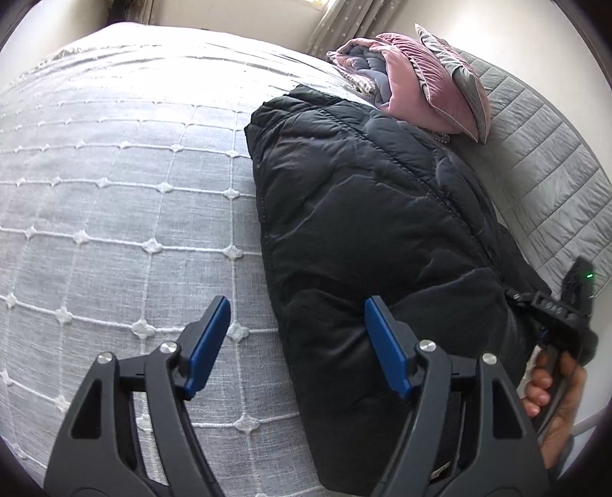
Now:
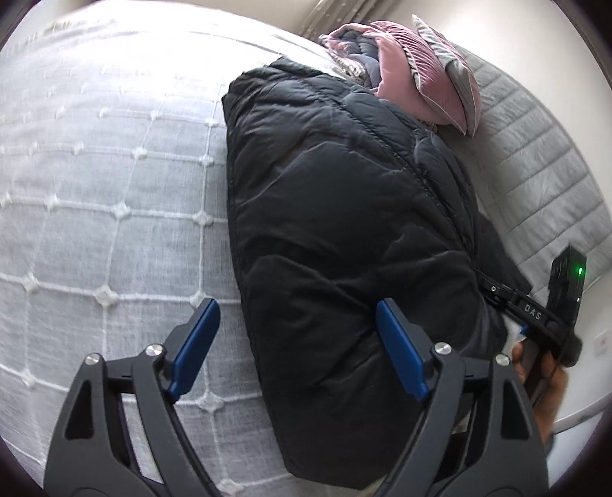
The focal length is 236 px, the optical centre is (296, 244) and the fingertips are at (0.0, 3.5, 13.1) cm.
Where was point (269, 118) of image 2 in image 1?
[296, 152]
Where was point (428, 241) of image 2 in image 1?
[455, 263]
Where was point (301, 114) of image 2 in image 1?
[327, 147]
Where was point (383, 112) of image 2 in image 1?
[403, 137]
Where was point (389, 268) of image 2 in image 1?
[420, 293]
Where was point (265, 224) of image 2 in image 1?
[303, 260]
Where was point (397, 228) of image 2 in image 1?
[426, 254]
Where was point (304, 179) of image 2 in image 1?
[336, 215]
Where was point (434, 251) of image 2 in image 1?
[462, 271]
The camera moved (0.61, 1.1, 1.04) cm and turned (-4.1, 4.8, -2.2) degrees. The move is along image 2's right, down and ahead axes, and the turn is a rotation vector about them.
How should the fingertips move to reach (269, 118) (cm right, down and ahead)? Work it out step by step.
Same point in image 1: (296, 152)
Lens distortion: too large to triangulate
Estimated depth ≈ 15.6 cm
Right of the camera ≈ -2.0 cm
Down from the camera ≈ -9.3 cm
From the fingertips = (right, down, depth) − fingertips = (-2.0, -9.3, 15.6) − (0.0, 3.5, 13.1) = (-2.0, -12.8, 2.5) cm
Between the fingers? no
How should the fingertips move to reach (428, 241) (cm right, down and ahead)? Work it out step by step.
Same point in image 1: (455, 263)
Lens distortion: too large to triangulate
Estimated depth ≈ 12.2 cm
Right of the camera ≈ 7.7 cm
Down from the camera ≈ -0.1 cm
From the fingertips = (right, down, depth) − fingertips = (7.7, -0.1, 12.2) − (0.0, 3.5, 13.1) = (7.7, -3.6, -0.9) cm
Between the fingers? no
